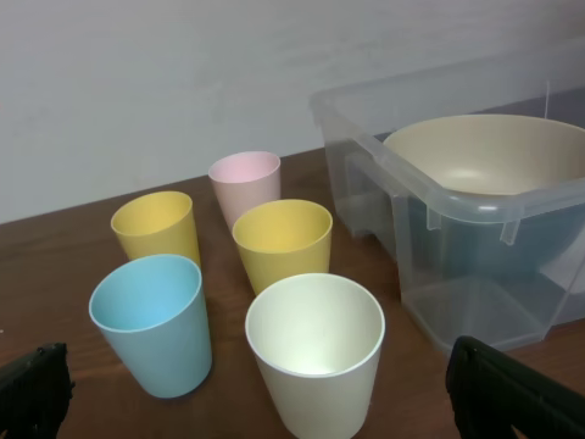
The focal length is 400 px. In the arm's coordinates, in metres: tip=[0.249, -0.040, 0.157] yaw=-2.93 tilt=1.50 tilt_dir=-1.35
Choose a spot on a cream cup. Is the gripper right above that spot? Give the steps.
Cream cup: pixel (315, 354)
Spot straight below the gripper: below the picture
Gap right in the picture ≈ 0.028 m
Gap up in the picture ≈ 0.128 m
Picture right, in the arm's axes = (cos(yaw), sin(yaw)) = (cos(-2.93), sin(-2.93)) = (-0.978, -0.210)
Picture up, in the arm's axes = (-sin(yaw), cos(yaw)) = (0.210, -0.978)
Move = gap right · picture right + gap up · picture up = 0.028 · (-0.978, -0.210) + 0.128 · (0.210, -0.978) = (-0.001, -0.131) m
Target = tip + move = (0.249, -0.040) + (-0.001, -0.131) = (0.248, -0.171) m
Length of the move = √((-0.001)² + (-0.131)²) = 0.131 m
Lined up (within 0.02 m)? 0.131 ≥ 0.02, so no
